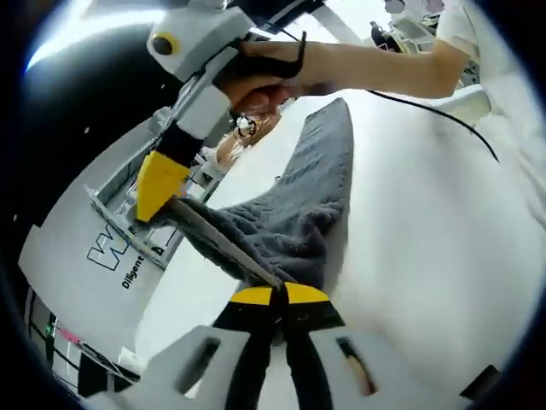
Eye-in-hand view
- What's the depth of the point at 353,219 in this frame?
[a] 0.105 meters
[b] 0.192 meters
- [b]
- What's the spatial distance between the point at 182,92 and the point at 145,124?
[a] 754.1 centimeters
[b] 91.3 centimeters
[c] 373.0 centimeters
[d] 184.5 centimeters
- [c]
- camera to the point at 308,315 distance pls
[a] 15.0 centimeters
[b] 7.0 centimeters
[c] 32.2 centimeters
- [b]
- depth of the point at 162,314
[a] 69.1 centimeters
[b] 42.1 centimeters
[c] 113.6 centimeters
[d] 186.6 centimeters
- [b]
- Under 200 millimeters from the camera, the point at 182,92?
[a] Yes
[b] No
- [a]
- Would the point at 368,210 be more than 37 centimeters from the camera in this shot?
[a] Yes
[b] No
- [b]
